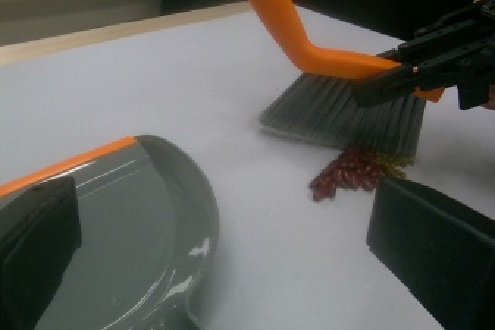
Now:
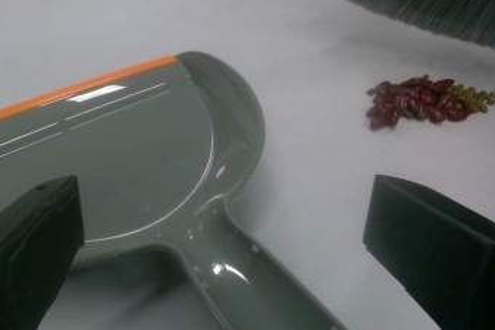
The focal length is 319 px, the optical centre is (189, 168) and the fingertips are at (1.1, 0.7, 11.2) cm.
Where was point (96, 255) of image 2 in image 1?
out of view
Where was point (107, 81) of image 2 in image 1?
[80, 162]
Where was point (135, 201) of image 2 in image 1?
[102, 295]
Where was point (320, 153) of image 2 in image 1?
[272, 228]
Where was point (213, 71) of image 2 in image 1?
[168, 152]
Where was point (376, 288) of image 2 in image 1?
out of view
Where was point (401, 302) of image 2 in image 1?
out of view
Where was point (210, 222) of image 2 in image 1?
[171, 318]
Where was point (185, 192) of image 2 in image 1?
[148, 285]
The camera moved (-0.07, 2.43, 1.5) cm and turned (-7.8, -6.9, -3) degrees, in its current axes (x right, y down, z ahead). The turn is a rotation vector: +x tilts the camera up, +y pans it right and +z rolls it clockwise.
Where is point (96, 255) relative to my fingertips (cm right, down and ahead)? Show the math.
Match in image 1: out of view, so can't triangulate
Depth by eye ≈ 14.2 cm
Right of the camera = (x - centre x) * depth / focal length = (96 - 189) * 14.2 / 319 = -4.1 cm
Down from the camera = (y - centre y) * depth / focal length = (255 - 168) * 14.2 / 319 = 3.9 cm
From the fingertips = (right, down, depth) - fingertips = (-4.1, 3.9, 14.2) - (1.1, 0.7, 11.2) = (-5.2, 3.2, 3.0) cm
Is that point where the fingertips would close? no
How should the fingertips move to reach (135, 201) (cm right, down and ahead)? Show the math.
Match in image 1: (102, 295)
Lens distortion: small
With the camera's turn undone = (102, 295) rotated by (7.8, 6.9, 3) degrees = (140, 241)
Parallax in y = 241 - 201 = 40 px
Pixels from centre = 241 - 168 = 73 px
Depth = (focal length * move down - pixels from centre * move ahead) / parallax = (319 * 2.43 - 73 * 1.5) / 40 = (775.17 - 109.5) / 40 = 665.67 / 40 = 16.6 cm
Right of the camera = (x - centre x) * depth / focal length = (135 - 189) * 16.6 / 319 = -2.8 cm
Down from the camera = (y - centre y) * depth / focal length = (201 - 168) * 16.6 / 319 = 1.7 cm
From the fingertips = (right, down, depth) - fingertips = (-2.8, 1.7, 16.6) - (1.1, 0.7, 11.2) = (-3.9, 1.0, 5.4) cm
Is that point where the fingertips would close? no
